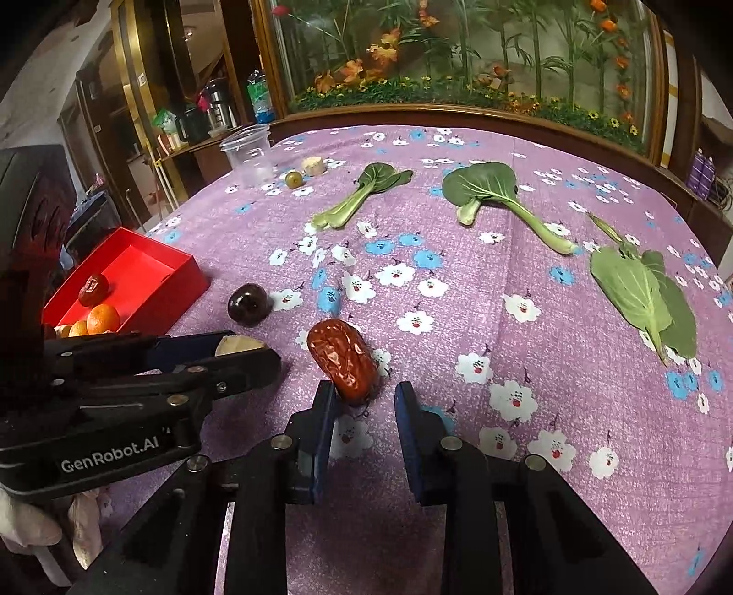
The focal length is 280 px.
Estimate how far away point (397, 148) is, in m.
0.400
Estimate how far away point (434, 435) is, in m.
0.085
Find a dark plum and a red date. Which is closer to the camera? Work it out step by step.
Dark plum: at (248, 305), depth ≈ 17.1 cm
Red date: at (341, 359), depth ≈ 12.6 cm
Depths: 12.6 < 17.1
Answer: red date
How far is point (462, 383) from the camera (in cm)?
13.4
